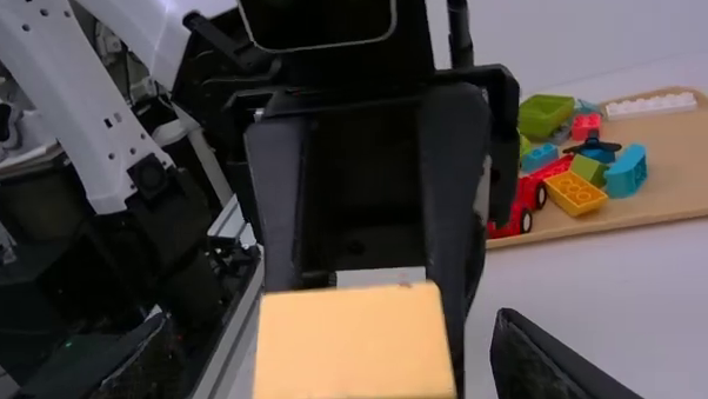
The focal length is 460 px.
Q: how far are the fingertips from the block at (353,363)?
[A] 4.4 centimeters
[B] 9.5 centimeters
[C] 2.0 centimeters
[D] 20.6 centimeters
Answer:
C
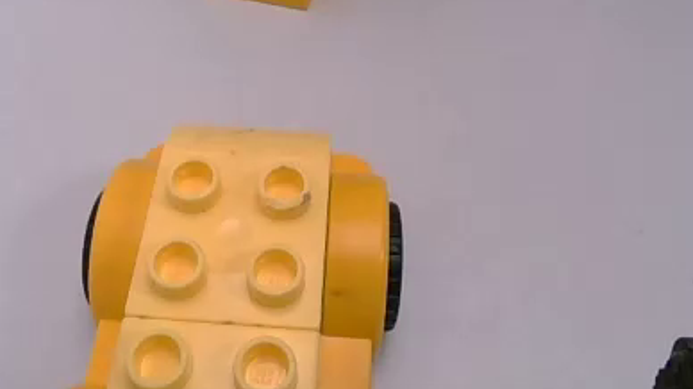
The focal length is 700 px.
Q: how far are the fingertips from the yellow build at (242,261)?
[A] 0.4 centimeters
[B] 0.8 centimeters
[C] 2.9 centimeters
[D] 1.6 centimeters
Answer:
C
